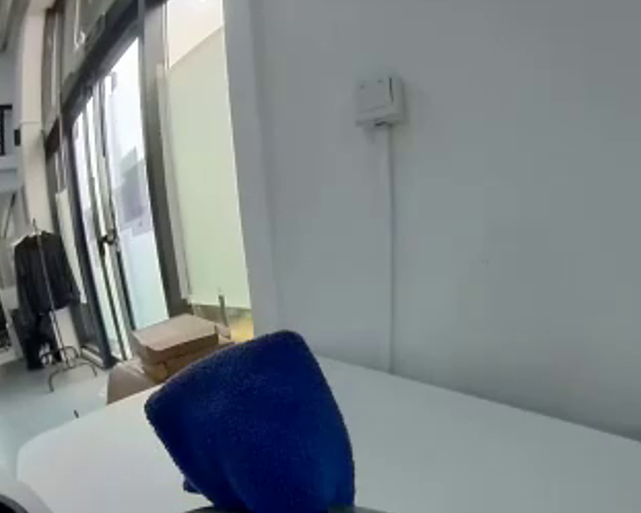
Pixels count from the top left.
Given the surface at (x=435, y=353) and the surface at (x=238, y=495), return the one closer to the camera. The surface at (x=238, y=495)
Which has the lower depth value, the surface at (x=268, y=211) or the surface at (x=73, y=215)? The surface at (x=268, y=211)
Which is at less depth: the surface at (x=367, y=229) or the surface at (x=34, y=404)? The surface at (x=367, y=229)
How far from the camera would you say the surface at (x=207, y=176) is? 1325 mm
Estimate how far the surface at (x=207, y=176) lies from the surface at (x=435, y=353) in the physical scene. 1177 mm
